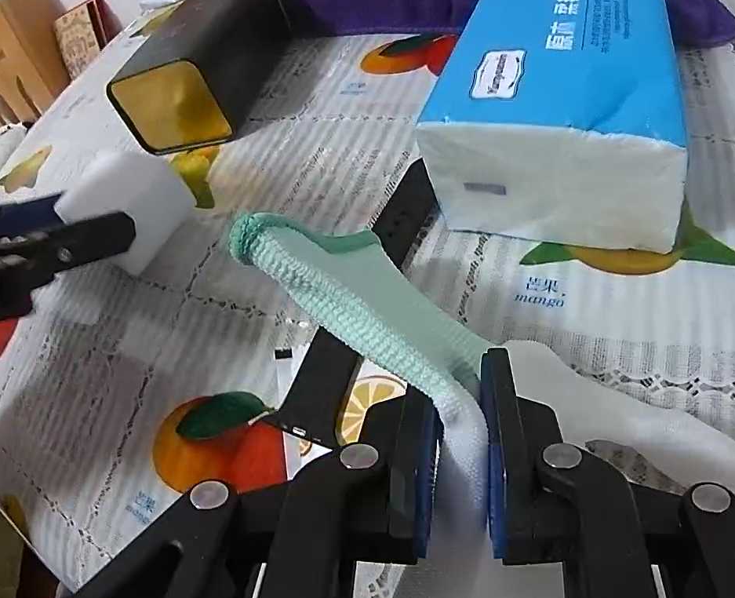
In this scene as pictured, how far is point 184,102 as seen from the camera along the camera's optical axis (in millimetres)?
251

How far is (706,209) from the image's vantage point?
15.4 cm

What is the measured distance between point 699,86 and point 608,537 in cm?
23.6

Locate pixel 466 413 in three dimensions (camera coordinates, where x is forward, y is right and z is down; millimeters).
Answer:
(97, 20, 24)

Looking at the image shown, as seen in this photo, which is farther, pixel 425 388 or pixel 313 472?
pixel 425 388

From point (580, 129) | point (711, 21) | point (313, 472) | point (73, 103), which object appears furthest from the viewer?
point (73, 103)

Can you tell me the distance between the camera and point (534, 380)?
0.139m

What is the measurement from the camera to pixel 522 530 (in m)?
0.065

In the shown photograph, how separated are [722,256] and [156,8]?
0.676m

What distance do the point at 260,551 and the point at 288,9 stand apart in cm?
34.0

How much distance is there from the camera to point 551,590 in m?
0.102

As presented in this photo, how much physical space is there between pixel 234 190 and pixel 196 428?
0.415 feet

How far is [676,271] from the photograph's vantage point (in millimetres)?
147

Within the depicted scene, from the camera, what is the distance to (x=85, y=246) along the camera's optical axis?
178 mm

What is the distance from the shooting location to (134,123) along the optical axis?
0.897 ft

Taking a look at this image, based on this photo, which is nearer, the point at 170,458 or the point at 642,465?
the point at 642,465

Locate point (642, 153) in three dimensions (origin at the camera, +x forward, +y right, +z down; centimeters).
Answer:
(12.0, 7.9, -4.2)
